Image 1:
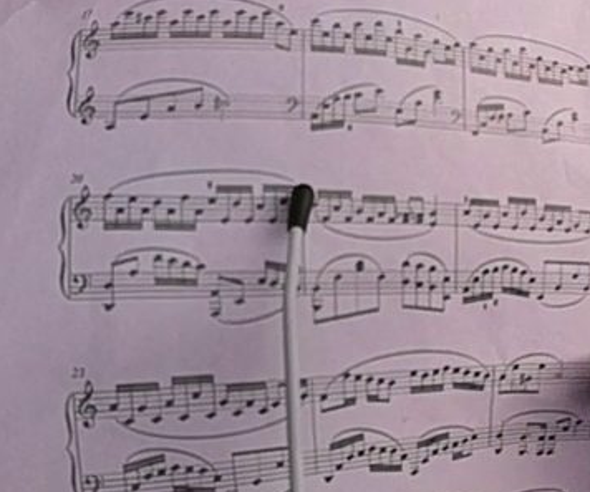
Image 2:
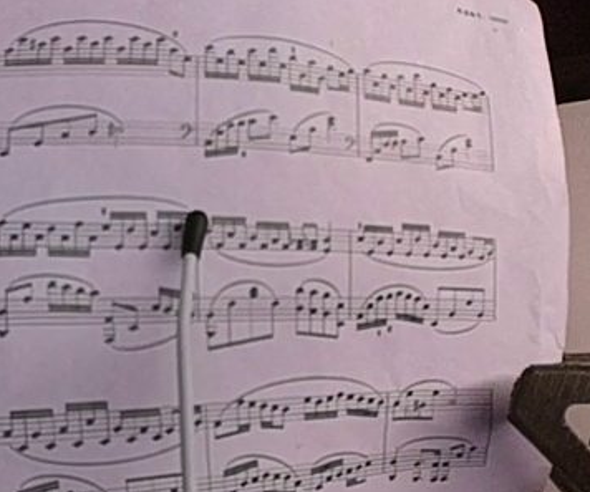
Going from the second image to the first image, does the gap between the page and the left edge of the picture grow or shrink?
grow
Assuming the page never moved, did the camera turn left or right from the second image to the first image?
left
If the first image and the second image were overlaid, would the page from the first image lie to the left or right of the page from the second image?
right
